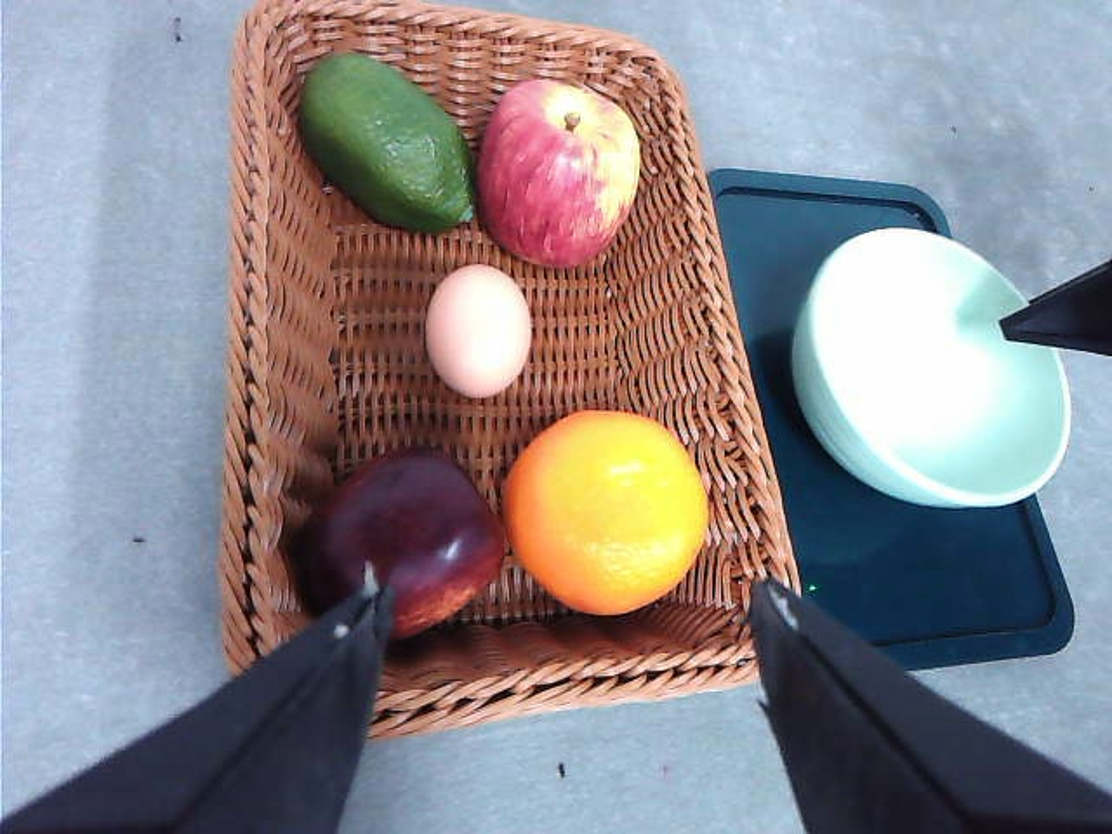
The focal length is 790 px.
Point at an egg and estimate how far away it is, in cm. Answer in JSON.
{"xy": [476, 320], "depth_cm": 31.4}
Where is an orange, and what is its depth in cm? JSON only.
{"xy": [603, 499], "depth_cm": 27.8}
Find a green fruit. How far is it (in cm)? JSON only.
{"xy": [376, 134], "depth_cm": 32.0}
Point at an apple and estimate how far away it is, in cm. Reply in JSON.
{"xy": [562, 152], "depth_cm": 31.8}
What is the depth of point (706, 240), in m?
0.348
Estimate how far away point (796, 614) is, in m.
0.112
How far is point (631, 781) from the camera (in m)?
0.314
